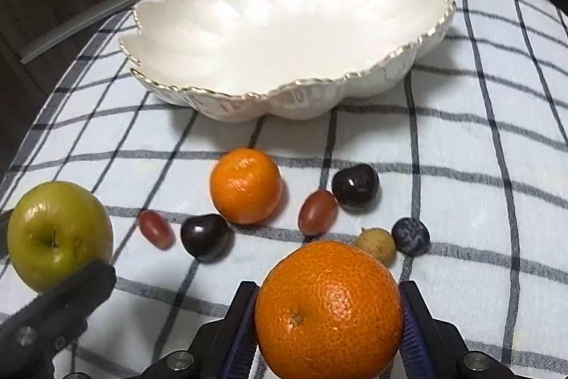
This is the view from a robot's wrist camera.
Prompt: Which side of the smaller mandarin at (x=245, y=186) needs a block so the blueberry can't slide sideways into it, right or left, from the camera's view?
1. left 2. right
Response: 2.

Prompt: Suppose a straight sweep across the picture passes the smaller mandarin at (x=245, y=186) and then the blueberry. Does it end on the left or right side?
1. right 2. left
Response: 1.

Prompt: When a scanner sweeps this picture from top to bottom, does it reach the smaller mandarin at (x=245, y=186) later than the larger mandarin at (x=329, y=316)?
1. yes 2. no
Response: 2.

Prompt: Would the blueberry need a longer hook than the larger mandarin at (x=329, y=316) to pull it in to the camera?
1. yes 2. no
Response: 1.

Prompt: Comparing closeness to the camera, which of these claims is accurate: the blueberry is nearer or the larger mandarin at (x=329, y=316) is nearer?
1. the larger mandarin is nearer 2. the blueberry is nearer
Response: 1.

